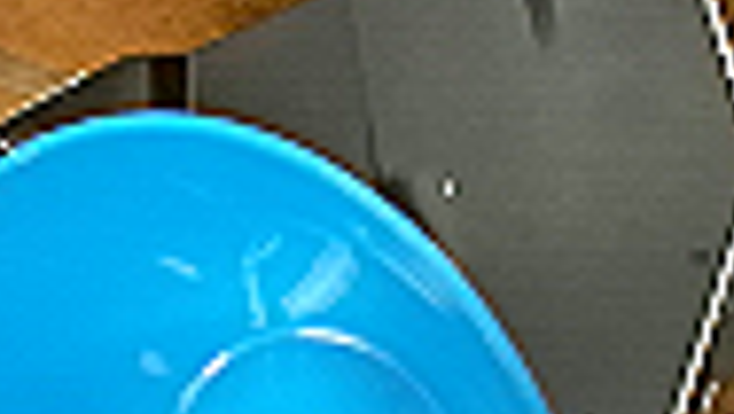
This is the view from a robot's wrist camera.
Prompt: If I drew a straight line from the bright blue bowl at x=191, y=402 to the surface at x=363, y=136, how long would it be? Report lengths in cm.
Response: 34.8 cm

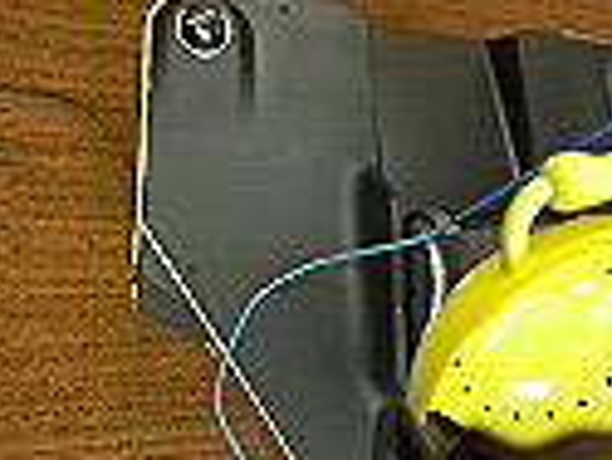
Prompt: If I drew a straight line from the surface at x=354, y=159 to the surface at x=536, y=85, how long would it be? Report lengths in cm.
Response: 26.5 cm

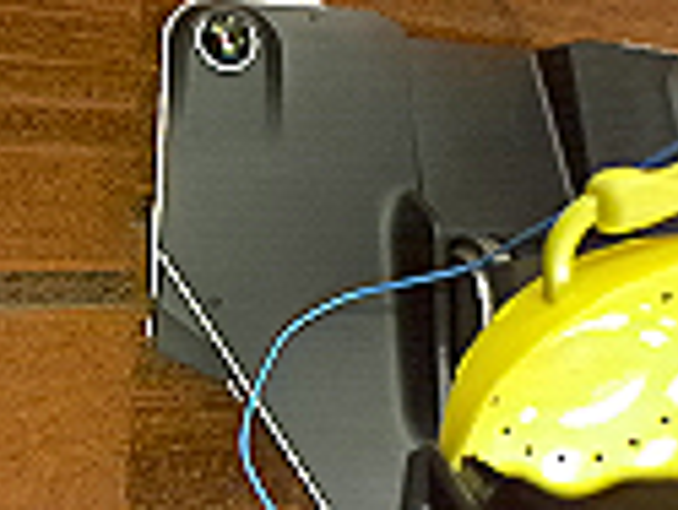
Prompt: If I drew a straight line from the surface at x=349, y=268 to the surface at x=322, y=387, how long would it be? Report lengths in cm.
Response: 10.0 cm

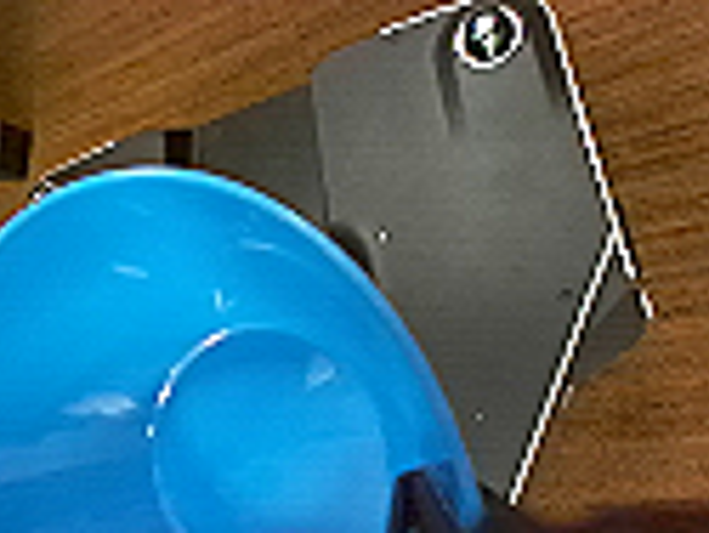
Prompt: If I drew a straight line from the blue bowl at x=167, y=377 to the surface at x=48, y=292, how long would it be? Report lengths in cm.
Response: 5.2 cm

